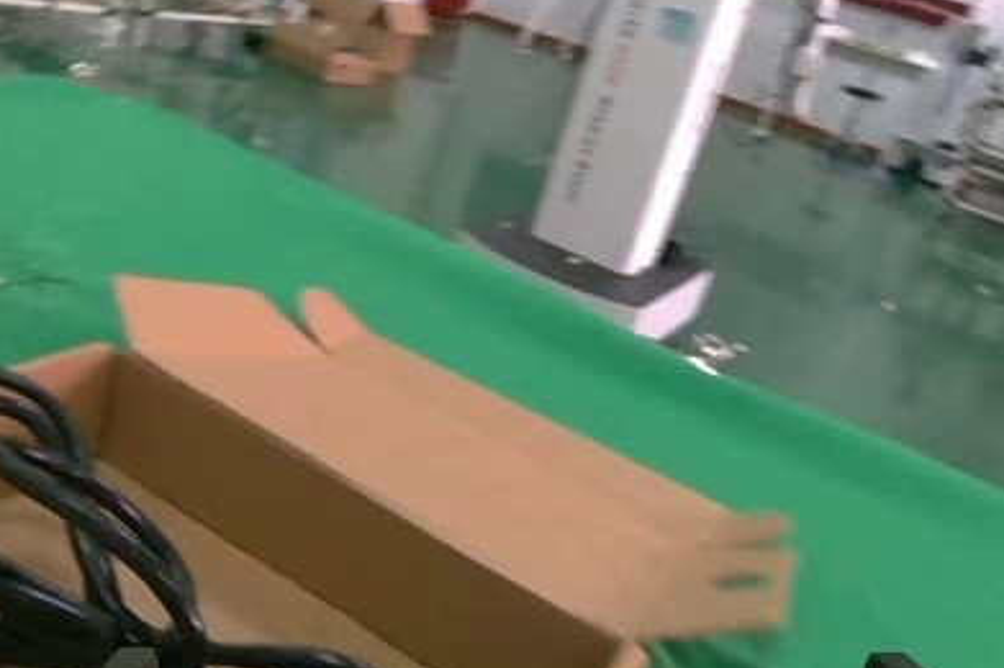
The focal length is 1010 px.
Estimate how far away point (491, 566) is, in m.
0.353
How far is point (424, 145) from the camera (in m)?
4.256
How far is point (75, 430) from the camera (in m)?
0.355
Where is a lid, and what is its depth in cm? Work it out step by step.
Pixel: (630, 571)
Endpoints: (125, 317), (764, 617)
Apparent size = √((764 - 125)² + (617 - 317)²) = 706 px
Physical size ≈ 28.6 cm
Distance = focal length × physical size / apparent size = 1010 × 28.6 / 706 = 40.9 cm
